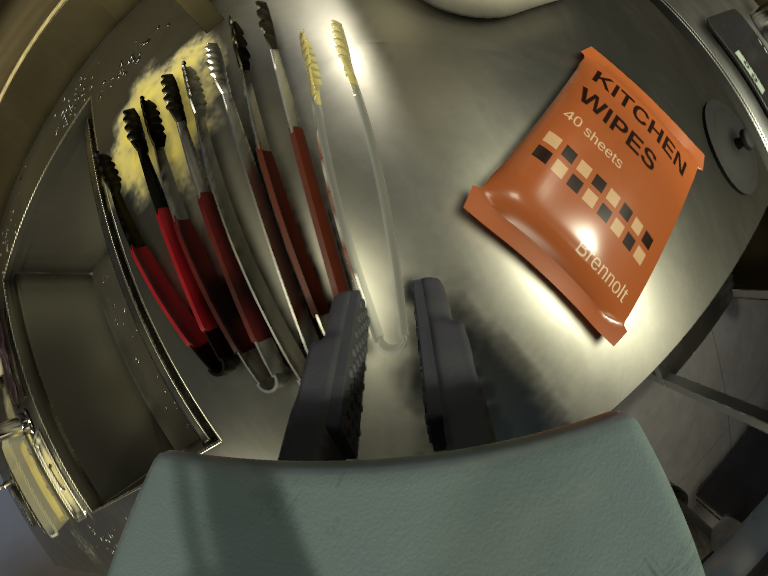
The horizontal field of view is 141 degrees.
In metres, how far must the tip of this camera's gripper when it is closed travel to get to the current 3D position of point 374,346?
0.066

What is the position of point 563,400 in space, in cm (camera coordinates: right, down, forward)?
(11.8, 7.4, 17.3)

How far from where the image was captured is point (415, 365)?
184 mm

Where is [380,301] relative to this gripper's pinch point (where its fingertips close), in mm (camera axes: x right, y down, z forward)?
(-5, 13, 51)

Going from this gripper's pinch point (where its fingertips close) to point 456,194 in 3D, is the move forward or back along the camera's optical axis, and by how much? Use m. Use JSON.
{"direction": "forward", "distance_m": 0.044}

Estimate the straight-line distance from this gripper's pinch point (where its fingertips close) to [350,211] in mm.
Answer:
71

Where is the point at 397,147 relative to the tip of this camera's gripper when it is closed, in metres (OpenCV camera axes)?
(0.006, -0.083, 0.048)

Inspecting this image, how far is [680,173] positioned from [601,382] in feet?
0.548

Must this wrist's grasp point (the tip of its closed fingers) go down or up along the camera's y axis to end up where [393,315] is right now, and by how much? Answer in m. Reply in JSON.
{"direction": "down", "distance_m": 0.021}

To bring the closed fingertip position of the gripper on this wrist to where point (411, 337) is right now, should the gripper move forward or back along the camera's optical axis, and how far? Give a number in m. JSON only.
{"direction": "forward", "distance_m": 0.049}

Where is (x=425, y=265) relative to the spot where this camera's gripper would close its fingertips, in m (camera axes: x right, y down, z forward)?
(0.022, -0.009, 0.047)

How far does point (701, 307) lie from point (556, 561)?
0.271m

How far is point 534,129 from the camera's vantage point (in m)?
0.160

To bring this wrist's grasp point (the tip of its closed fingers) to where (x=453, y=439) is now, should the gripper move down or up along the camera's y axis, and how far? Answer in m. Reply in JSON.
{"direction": "down", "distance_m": 0.034}

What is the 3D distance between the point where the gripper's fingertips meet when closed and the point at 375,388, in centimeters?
8.5

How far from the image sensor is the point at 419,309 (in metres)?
0.096

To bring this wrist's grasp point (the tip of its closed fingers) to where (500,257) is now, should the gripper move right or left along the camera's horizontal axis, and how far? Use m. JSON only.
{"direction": "right", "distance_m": 0.067}

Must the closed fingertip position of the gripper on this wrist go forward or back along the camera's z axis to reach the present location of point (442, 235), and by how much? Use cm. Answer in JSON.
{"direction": "forward", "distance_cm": 4.6}

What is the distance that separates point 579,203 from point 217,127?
10.17 inches

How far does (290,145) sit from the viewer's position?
0.190m
